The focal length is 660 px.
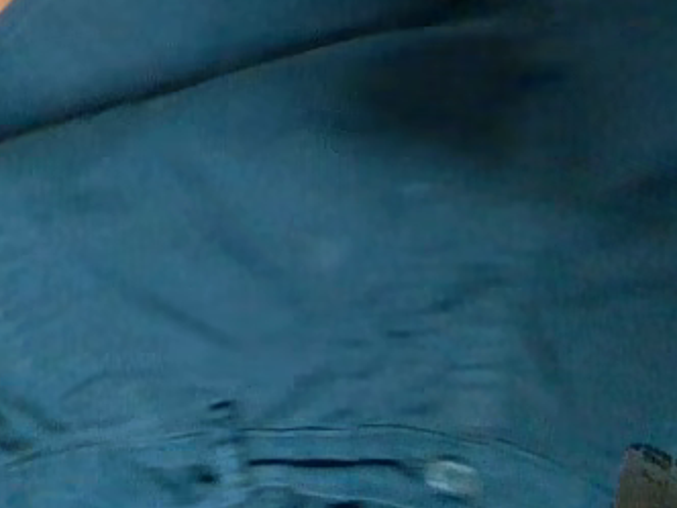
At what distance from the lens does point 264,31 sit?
0.304m

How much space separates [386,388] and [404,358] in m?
0.015

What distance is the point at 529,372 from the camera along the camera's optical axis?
0.270 meters

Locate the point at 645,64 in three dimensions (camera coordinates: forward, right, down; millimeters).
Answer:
(259, 115, -72)

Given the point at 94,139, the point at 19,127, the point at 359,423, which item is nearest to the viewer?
the point at 94,139

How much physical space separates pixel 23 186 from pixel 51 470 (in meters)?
0.134

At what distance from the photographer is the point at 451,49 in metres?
0.270

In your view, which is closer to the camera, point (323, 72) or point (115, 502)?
point (323, 72)

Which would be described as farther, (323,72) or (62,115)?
(62,115)

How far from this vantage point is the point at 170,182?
0.850 feet

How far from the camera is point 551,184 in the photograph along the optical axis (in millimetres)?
265

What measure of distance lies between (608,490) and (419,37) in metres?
0.193

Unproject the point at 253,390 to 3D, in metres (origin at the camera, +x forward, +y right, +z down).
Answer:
(0.289, -0.038, 0.060)

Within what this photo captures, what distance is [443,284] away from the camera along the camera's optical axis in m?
0.274

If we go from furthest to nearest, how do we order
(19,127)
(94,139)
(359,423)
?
(19,127)
(359,423)
(94,139)

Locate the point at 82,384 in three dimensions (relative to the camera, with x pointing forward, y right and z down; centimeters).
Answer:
(29.2, -11.7, 6.0)

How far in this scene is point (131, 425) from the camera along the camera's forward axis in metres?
0.294

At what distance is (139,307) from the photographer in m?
0.279

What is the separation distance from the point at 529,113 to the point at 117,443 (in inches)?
8.96

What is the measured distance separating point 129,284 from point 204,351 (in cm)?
4.4

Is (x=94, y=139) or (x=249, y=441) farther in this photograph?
(x=249, y=441)

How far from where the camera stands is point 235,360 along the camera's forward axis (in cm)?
28.7

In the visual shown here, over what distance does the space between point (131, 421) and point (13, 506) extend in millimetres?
72
